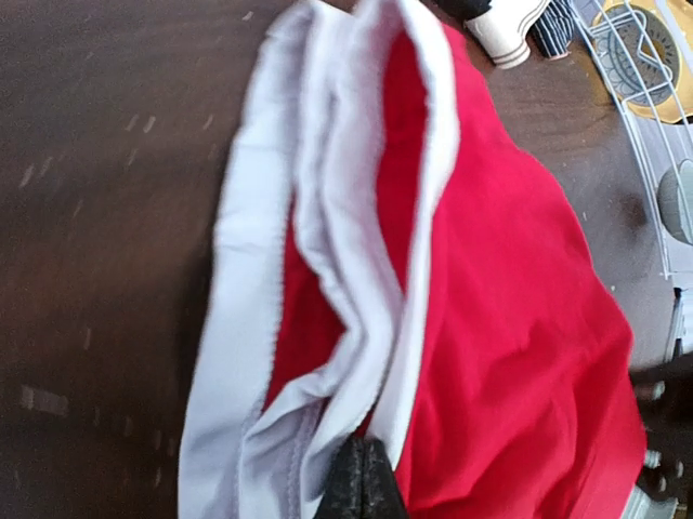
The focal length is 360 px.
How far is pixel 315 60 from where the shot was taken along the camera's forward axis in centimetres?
10.3

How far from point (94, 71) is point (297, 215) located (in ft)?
0.232

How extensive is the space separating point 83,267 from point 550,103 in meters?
0.279

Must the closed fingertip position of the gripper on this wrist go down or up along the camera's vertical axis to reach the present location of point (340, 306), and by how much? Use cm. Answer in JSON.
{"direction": "up", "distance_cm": 4.3}

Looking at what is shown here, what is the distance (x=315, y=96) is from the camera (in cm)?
10.3

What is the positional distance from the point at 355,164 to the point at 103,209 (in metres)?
0.072

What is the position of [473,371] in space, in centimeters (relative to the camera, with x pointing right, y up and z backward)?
(4.1, -3.6, -12.1)

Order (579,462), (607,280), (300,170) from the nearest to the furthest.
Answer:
(300,170)
(579,462)
(607,280)

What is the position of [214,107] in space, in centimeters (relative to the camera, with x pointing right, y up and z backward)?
(-3.9, 4.5, -8.8)

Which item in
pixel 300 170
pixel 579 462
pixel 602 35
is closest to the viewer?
pixel 300 170

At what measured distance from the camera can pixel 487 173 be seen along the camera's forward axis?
0.472ft

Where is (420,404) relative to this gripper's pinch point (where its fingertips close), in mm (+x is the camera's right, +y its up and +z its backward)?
(19, 9, -16)

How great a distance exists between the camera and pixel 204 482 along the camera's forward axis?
0.073m

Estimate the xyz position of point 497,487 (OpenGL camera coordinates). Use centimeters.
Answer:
(5.4, -8.3, -11.5)

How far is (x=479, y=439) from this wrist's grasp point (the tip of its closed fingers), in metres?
0.046

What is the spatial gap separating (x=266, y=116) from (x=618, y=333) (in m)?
0.197

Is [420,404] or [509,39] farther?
[509,39]

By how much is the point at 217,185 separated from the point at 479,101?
4.99 inches

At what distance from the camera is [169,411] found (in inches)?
2.84

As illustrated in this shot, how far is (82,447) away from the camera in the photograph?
0.059 metres

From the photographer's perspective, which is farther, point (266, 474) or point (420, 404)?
point (420, 404)

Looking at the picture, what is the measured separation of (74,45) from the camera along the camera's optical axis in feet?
0.215

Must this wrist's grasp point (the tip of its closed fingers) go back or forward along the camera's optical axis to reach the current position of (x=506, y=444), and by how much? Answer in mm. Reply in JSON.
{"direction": "forward", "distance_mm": 29}

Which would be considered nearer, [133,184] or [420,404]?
[133,184]

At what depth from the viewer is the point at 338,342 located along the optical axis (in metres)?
0.094

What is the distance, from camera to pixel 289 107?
100mm

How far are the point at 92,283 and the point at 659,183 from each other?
0.539m
